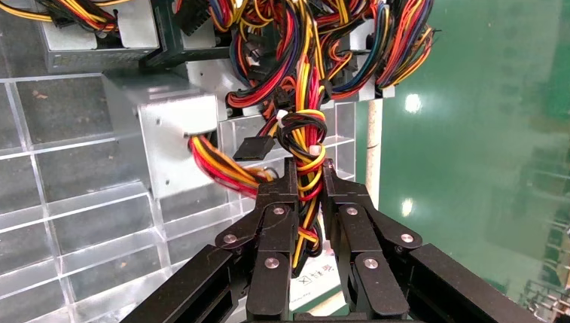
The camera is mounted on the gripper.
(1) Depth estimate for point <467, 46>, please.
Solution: ~89.2 centimeters
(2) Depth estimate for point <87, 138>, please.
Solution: ~40.7 centimeters
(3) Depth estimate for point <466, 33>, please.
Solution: ~87.3 centimeters
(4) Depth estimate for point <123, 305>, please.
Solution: ~47.6 centimeters
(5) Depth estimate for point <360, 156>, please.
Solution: ~70.7 centimeters
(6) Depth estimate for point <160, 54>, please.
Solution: ~33.1 centimeters
